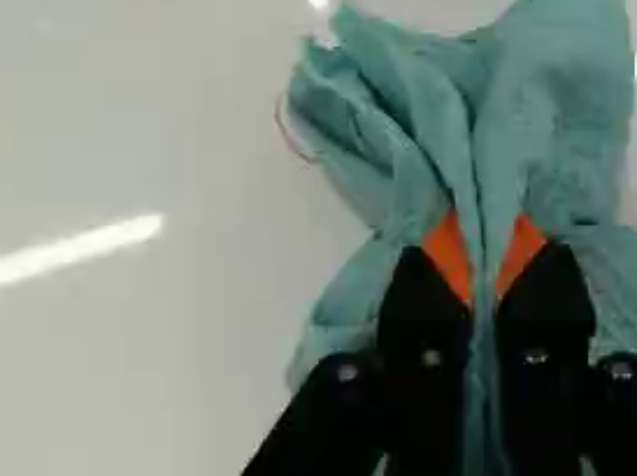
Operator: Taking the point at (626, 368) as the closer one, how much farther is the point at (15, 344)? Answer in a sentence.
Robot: The point at (15, 344) is farther from the camera than the point at (626, 368) by 188 mm.
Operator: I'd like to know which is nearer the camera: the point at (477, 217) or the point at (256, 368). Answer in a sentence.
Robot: The nearer to the camera, of the point at (477, 217) and the point at (256, 368), is the point at (477, 217).
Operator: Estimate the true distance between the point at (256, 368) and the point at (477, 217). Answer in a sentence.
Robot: The vector from the point at (256, 368) to the point at (477, 217) has a length of 140 mm.
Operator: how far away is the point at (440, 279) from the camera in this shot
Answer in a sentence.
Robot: The point at (440, 279) lies at roughly 142 mm from the camera.
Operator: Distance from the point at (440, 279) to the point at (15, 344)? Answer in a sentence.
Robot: From the point at (15, 344) to the point at (440, 279) it is 230 mm.
